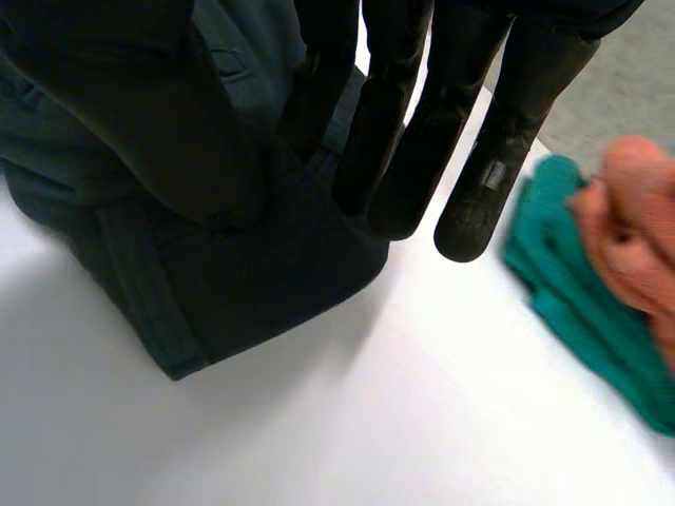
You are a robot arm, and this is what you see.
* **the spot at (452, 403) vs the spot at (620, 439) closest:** the spot at (452, 403)
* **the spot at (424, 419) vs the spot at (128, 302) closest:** the spot at (128, 302)
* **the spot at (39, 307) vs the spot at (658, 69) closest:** the spot at (39, 307)
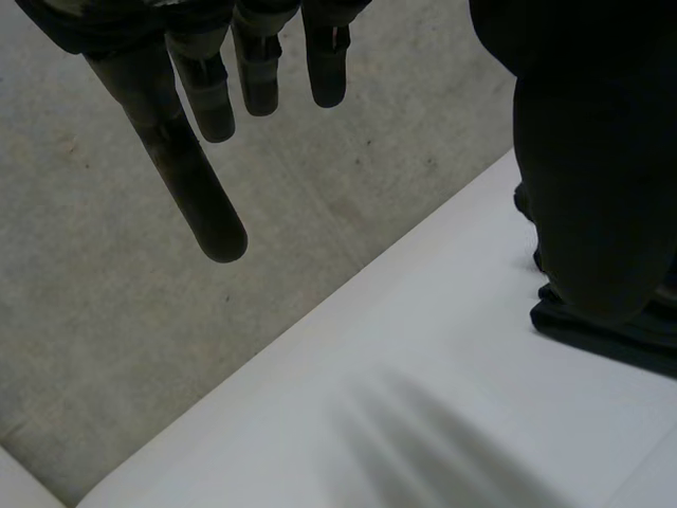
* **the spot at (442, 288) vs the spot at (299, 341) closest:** the spot at (442, 288)
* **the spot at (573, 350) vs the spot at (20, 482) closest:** the spot at (573, 350)
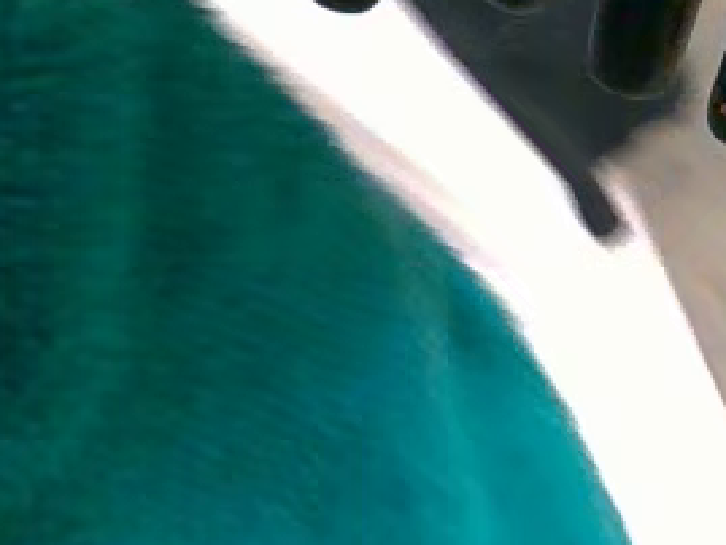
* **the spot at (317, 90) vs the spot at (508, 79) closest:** the spot at (317, 90)
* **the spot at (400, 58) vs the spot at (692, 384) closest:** the spot at (400, 58)
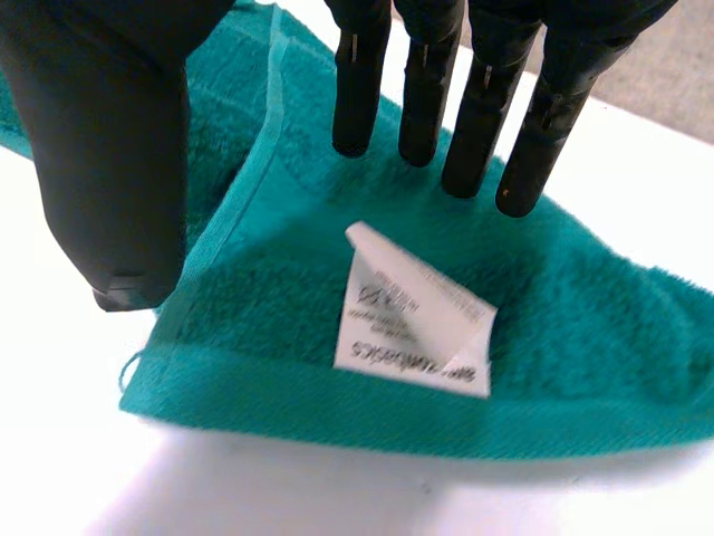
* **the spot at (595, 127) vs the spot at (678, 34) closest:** the spot at (595, 127)
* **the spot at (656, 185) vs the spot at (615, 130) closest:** the spot at (656, 185)
